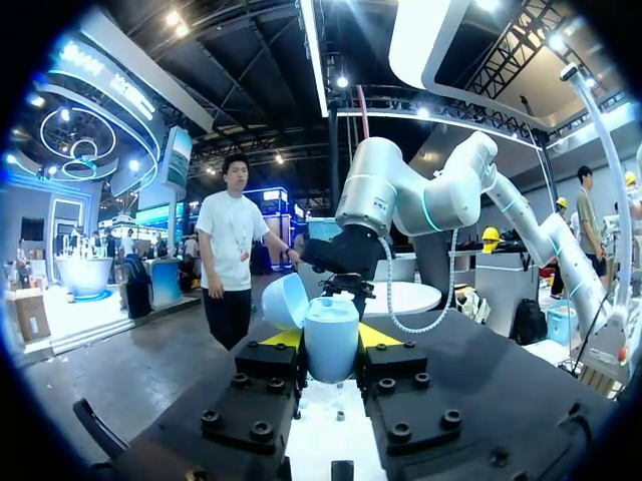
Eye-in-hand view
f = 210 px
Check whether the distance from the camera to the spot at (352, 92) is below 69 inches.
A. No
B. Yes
A.
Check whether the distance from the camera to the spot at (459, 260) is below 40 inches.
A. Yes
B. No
B.
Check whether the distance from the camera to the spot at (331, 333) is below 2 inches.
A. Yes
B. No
B.
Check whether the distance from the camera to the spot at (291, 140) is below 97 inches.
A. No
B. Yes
A.
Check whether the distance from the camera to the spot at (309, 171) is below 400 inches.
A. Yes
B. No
A.
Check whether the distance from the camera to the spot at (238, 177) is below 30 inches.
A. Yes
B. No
B.
